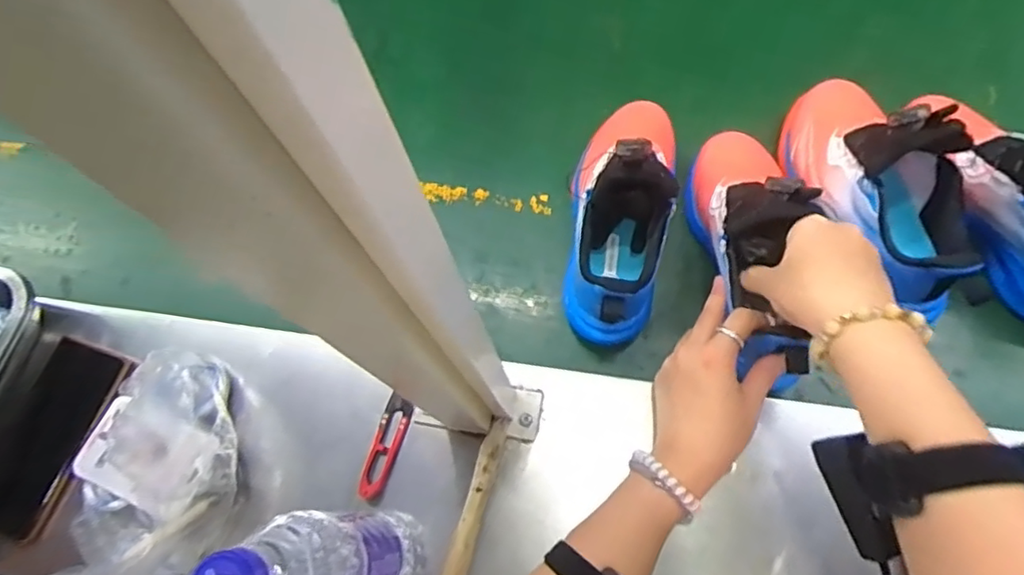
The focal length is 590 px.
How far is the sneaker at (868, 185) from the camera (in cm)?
48.3
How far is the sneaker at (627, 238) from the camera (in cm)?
50.3
